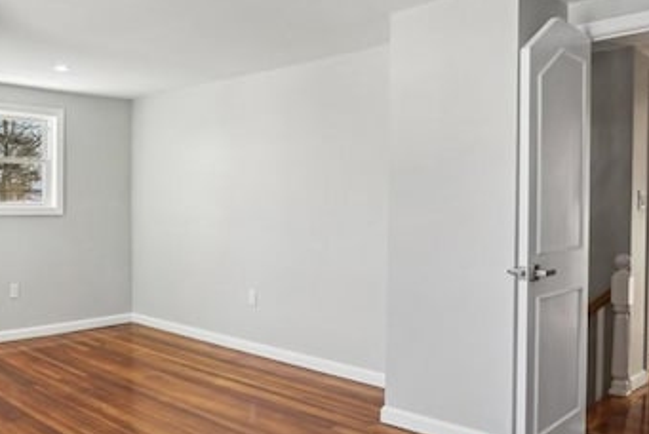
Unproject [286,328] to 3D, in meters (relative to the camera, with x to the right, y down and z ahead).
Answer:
(-0.33, 0.91, 5.01)

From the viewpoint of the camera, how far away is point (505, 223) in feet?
10.7

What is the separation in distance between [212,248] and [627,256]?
3.20 m

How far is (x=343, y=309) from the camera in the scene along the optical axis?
4654 millimetres

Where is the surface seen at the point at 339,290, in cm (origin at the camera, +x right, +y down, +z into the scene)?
(9, 55, 468)

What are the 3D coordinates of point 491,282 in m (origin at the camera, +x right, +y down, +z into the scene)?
(0.82, 0.33, 3.30)

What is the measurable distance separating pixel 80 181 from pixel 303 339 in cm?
282

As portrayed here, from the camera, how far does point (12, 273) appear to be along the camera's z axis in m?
5.31

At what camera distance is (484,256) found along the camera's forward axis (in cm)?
333

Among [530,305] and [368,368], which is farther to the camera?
[368,368]

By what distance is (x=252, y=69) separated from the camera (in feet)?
16.7

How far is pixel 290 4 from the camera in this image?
3461 millimetres

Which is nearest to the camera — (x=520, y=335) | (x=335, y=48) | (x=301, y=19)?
(x=520, y=335)

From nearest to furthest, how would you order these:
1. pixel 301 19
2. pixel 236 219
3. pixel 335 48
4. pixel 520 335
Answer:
pixel 520 335
pixel 301 19
pixel 335 48
pixel 236 219

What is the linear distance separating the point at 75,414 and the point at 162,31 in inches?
97.8

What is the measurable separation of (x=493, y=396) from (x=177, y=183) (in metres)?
3.66

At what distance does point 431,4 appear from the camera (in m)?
3.50

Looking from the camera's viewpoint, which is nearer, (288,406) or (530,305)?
(530,305)

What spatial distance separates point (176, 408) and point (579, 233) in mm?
2518

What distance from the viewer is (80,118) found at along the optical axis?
5.86m

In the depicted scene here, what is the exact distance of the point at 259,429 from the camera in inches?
136

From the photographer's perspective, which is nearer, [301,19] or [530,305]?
[530,305]

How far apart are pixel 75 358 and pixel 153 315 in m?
1.40
